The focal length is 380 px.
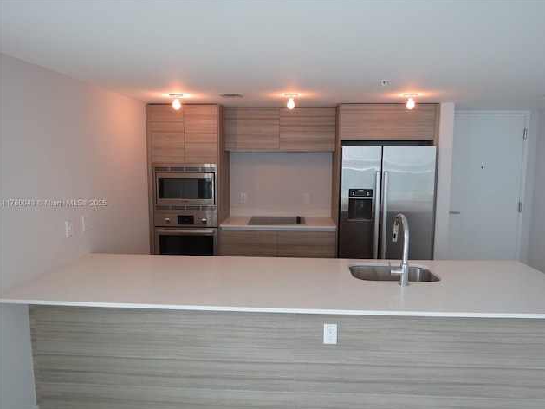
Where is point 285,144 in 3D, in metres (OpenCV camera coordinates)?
(0.14, -0.63, 4.01)

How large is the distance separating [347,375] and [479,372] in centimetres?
68

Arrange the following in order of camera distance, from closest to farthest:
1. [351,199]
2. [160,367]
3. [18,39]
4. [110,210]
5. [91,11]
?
1. [91,11]
2. [18,39]
3. [160,367]
4. [110,210]
5. [351,199]

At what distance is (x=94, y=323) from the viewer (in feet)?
6.84

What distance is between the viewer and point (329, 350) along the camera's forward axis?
6.54ft

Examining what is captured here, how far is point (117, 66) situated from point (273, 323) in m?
1.71

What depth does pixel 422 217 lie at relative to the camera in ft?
12.0

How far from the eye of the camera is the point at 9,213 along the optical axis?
2.01 metres

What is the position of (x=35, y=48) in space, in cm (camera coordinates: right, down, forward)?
(-117, -76, 187)

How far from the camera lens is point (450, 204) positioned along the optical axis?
4275mm

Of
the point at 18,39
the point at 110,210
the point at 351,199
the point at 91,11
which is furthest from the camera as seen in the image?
the point at 351,199

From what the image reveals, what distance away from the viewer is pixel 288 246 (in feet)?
12.8

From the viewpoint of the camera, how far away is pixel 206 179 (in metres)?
3.88

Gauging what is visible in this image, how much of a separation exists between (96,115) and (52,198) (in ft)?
2.62

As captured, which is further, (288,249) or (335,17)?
(288,249)

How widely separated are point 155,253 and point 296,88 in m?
2.23

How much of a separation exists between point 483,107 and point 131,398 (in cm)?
393

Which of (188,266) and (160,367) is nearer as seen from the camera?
(160,367)

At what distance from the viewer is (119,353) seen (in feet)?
6.83

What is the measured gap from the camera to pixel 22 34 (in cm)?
164

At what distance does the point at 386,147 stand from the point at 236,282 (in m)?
2.13

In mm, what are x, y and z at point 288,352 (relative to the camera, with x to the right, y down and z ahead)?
(87, 782, 2017)

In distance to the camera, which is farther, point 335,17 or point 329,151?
point 329,151
